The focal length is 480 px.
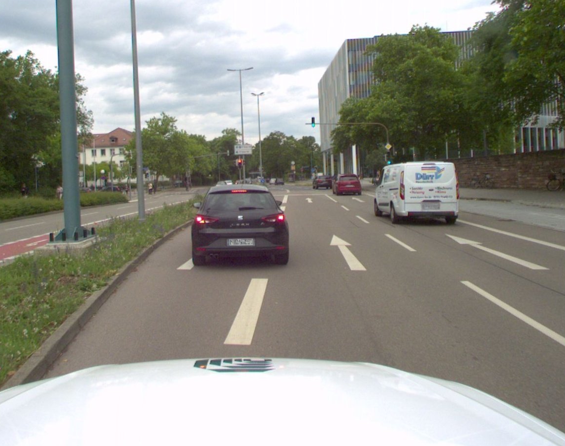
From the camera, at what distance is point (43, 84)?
4623 cm

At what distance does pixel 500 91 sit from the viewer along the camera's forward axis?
87.2 feet

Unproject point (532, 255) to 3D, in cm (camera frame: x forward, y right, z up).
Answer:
(976, 463, -57)

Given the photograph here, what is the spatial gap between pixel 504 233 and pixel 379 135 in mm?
35324

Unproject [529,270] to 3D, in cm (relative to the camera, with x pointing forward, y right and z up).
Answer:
(830, 388, -71)

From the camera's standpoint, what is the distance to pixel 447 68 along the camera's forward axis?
1674 inches

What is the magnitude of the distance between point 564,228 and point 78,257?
13.1 m

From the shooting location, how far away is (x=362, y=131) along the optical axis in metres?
50.4

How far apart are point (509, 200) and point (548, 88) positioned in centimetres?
585

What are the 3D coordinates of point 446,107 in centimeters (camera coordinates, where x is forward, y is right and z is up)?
(5328, 1738, 1249)

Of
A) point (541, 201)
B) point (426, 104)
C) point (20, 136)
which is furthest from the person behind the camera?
point (426, 104)

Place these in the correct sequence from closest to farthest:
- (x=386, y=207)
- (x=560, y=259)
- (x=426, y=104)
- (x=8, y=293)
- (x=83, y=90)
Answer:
(x=8, y=293)
(x=560, y=259)
(x=386, y=207)
(x=426, y=104)
(x=83, y=90)

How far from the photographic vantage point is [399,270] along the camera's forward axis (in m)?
8.26

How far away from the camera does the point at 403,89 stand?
4549 cm

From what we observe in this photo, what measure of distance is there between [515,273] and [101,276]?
6.33m

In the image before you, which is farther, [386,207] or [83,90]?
[83,90]

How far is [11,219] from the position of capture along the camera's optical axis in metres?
23.1

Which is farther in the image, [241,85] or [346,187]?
[241,85]

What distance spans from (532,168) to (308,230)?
21.0 metres

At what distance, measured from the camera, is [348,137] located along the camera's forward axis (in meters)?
47.9

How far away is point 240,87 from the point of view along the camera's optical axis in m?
46.4

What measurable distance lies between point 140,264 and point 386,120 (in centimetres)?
3845

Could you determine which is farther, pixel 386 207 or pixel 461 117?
pixel 461 117
